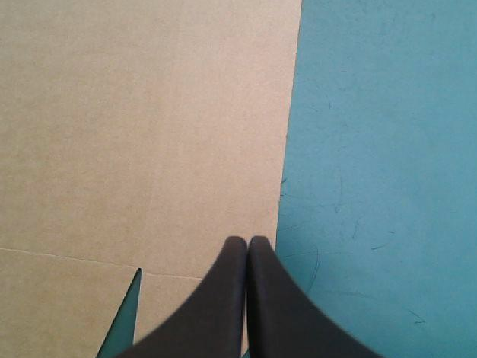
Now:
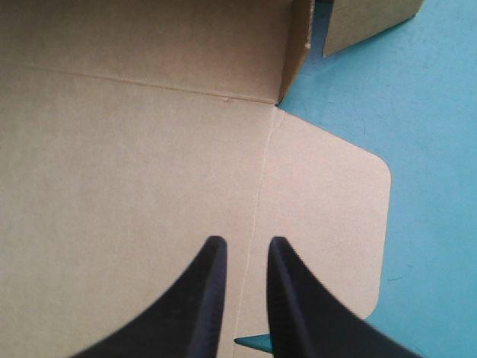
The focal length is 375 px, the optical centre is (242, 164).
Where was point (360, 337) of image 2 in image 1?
on the gripper
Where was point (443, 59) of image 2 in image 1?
[399, 24]
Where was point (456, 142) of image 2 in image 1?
[421, 104]
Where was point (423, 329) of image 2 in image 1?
[410, 292]
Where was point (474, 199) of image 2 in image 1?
[445, 157]
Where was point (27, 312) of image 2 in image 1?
[23, 326]
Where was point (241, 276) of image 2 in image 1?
hidden
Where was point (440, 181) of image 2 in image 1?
[409, 145]
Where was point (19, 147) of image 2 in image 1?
out of view
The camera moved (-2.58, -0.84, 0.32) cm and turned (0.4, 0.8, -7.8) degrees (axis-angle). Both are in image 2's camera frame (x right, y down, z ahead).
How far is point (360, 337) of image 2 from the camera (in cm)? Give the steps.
In image 1: it moves with the camera, so can't triangulate
Depth ≈ 6.8 cm
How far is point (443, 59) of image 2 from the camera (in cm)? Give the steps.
In image 1: (399, 24)
Lens distortion: small
Without the rotation = (399, 24) rotated by (-0.4, -0.8, 7.8) degrees = (410, 50)
Parallax in x = 410 − 443 = -33 px
Pixels from centre = 410 − 242 = 168 px
Depth = (focal length × move right − pixels from centre × move ahead) / parallax = (375 × (-2.58) − 168 × 0.32) / (-33) = (-967.5 − 53.76) / (-33) = -1021.26 / (-33) = 30.9 cm
